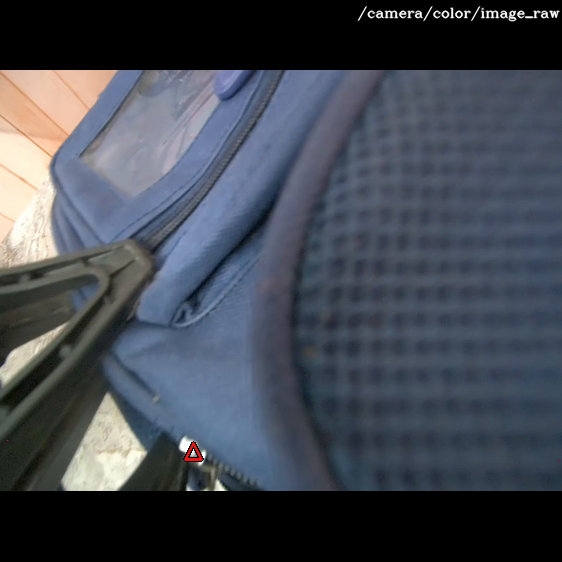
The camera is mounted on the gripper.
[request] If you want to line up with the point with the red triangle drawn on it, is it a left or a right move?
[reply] To center on the point with the red triangle drawn on it, the arm must translate left.
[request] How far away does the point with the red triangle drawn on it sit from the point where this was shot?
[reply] The range from the camera to the point with the red triangle drawn on it is 6.7 cm.
